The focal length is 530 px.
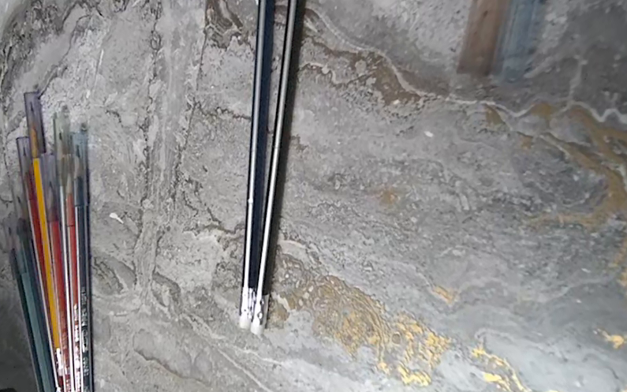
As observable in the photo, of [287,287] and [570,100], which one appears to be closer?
[570,100]

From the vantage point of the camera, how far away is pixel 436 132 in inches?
7.95

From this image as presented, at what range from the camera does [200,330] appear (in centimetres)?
28.2

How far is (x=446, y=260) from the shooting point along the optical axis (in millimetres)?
203

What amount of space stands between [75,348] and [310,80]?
9.92 inches

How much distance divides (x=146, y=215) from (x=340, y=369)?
0.471 ft

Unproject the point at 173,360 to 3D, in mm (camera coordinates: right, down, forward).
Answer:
(-83, 88, 298)

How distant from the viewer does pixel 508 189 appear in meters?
0.190

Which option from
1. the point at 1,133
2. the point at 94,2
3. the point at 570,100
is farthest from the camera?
the point at 1,133

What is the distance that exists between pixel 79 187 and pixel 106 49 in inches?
3.50

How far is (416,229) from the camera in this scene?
20.9 centimetres

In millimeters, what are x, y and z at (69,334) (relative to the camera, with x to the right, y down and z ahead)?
(-174, 90, 355)

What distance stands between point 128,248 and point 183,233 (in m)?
0.053

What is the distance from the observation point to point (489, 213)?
194 millimetres

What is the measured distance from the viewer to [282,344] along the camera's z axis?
0.251 meters

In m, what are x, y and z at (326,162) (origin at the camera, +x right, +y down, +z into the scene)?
(0.004, -0.014, 0.229)

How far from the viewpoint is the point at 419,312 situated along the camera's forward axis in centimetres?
21.1

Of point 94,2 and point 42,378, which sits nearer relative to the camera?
point 94,2

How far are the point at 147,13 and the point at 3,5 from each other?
18.6 cm

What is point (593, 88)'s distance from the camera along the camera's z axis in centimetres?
17.4

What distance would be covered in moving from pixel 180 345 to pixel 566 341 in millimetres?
195

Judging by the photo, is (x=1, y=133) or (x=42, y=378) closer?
(x=42, y=378)

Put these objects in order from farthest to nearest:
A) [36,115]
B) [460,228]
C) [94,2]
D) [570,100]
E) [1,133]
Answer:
[1,133]
[36,115]
[94,2]
[460,228]
[570,100]
